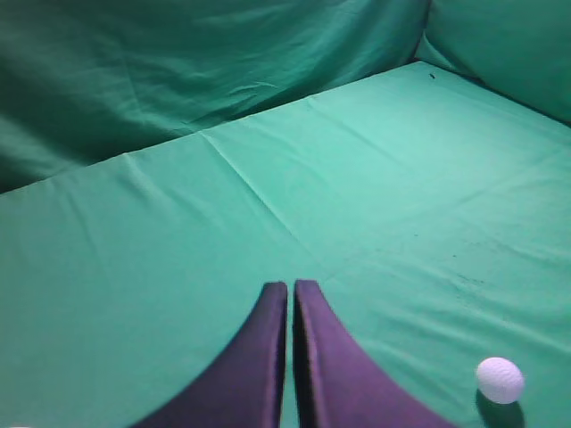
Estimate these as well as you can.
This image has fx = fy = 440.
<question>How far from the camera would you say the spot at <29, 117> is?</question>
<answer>Somewhere near 62.3 centimeters.</answer>
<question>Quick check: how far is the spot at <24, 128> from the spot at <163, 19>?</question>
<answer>Around 25.4 centimeters, point to point.</answer>
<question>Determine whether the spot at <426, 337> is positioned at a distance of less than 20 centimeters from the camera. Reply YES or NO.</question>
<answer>NO</answer>
